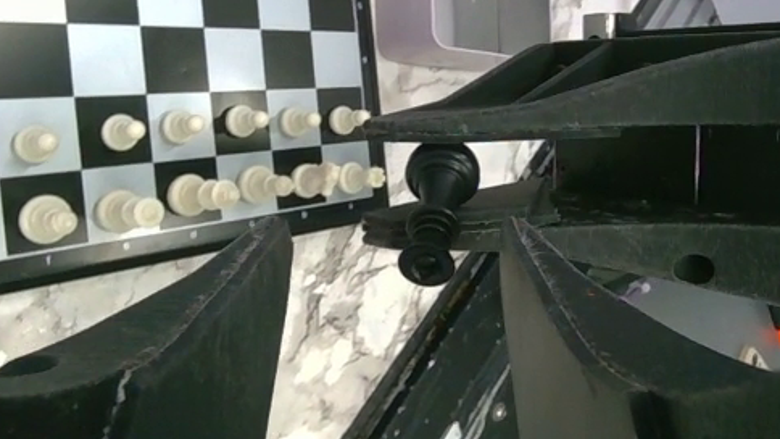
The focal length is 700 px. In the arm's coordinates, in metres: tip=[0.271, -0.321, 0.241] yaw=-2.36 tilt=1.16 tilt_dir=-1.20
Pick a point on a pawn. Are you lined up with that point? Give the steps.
Pawn: pixel (347, 118)
Where the gripper would land, going straight down: (80, 232)
Offset right in the image ≈ 0.136 m
Offset up in the image ≈ 0.063 m
Image right, in the arm's axes = (cos(yaw), sin(yaw)) = (cos(-2.36), sin(-2.36)) = (-0.710, -0.704)
Image up, in the arm's axes = (-sin(yaw), cos(yaw)) = (0.704, -0.710)
Move = offset right · image right + offset up · image up = 0.136 · (-0.710, -0.704) + 0.063 · (0.704, -0.710) = (-0.052, -0.140) m
New position = tip + move = (0.271, -0.321) + (-0.052, -0.140) = (0.219, -0.461) m
Length of the move = √((-0.052)² + (-0.140)²) = 0.149 m
Lined up (within 0.02 m)? 0.149 ≥ 0.02, so no
